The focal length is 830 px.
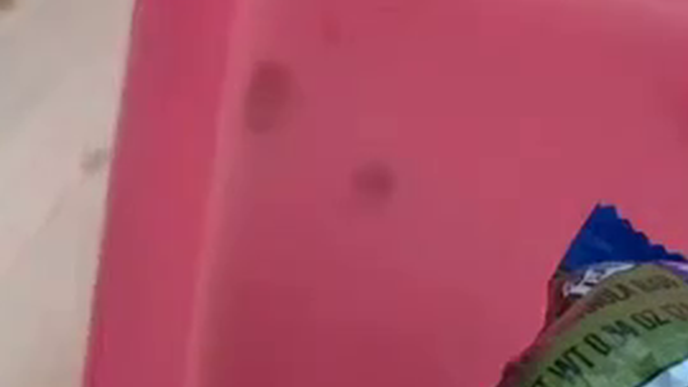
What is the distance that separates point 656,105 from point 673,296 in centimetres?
10.0

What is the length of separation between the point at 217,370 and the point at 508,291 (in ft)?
0.196

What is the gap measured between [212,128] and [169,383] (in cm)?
4.8

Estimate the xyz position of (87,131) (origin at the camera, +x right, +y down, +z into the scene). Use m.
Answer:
(-0.046, -0.011, 0.161)

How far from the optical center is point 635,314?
0.082 metres

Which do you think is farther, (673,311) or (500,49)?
(500,49)

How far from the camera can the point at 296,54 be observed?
6.49 inches

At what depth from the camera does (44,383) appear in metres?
0.155

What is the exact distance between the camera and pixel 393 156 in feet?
0.544

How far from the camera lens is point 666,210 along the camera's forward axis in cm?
17.1

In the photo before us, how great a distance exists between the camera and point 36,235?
0.157 m

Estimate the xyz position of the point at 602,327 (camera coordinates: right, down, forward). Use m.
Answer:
(0.027, 0.014, 0.082)

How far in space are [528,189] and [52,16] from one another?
0.096m

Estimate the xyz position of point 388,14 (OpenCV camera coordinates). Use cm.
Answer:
(0.9, -3.5, 16.7)

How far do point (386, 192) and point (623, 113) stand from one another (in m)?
0.053

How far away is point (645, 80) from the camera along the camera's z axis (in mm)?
173

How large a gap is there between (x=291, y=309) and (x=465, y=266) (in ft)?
0.117

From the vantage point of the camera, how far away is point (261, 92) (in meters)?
0.164

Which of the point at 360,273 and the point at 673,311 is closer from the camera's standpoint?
the point at 673,311

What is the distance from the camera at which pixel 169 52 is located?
0.159 m

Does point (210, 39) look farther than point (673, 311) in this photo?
Yes
